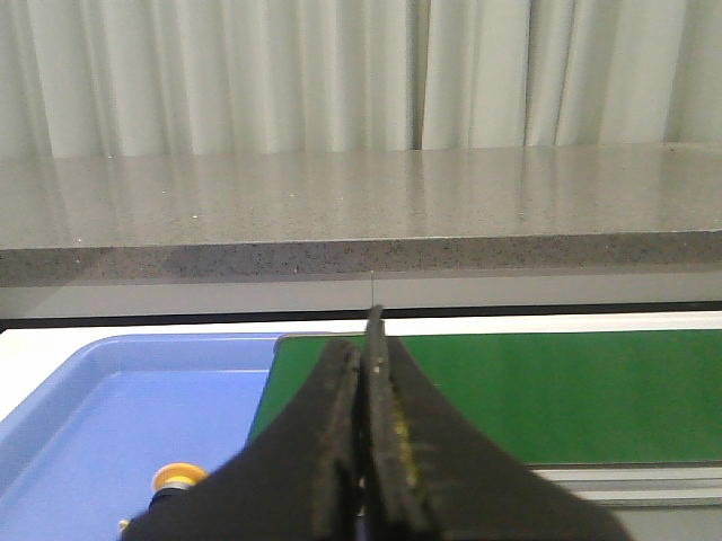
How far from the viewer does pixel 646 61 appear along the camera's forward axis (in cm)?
111.5

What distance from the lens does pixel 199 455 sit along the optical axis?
0.412m

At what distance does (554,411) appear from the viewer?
34.4 centimetres

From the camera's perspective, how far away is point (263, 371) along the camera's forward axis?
515 mm

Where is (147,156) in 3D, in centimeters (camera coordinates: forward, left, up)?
(118.4, 45.7, 19.0)

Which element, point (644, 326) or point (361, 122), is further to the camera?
point (361, 122)

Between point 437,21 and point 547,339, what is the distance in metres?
0.829

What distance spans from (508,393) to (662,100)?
998 millimetres

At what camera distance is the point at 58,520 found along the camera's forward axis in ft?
1.179

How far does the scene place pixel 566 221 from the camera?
24.75 inches

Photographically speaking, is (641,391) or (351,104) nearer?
(641,391)

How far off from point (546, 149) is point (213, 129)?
68.3cm

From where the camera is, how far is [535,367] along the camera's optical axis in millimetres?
392

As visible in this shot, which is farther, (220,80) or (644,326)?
(220,80)

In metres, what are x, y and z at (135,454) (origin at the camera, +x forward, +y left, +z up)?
(0.416, 0.169, -0.156)

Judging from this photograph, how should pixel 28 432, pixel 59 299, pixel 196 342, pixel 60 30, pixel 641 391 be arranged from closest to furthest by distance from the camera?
1. pixel 641 391
2. pixel 28 432
3. pixel 196 342
4. pixel 59 299
5. pixel 60 30

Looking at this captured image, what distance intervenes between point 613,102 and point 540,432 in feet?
3.273

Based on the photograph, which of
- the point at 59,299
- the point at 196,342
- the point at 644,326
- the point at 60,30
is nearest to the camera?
the point at 196,342

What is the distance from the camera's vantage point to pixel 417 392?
0.295 ft

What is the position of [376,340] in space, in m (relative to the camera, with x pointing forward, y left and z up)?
(0.111, -0.003, -0.019)

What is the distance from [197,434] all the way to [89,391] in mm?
125

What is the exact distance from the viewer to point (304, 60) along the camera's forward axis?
43.79 inches

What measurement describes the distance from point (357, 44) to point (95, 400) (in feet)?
2.776
